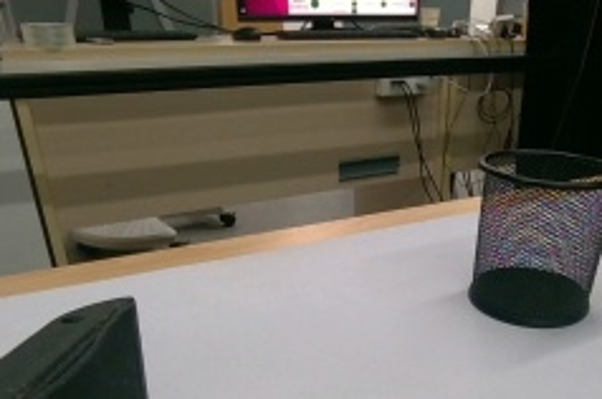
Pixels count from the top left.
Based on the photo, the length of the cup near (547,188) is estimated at 12.5 centimeters.
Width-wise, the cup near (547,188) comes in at 7.5 centimeters.
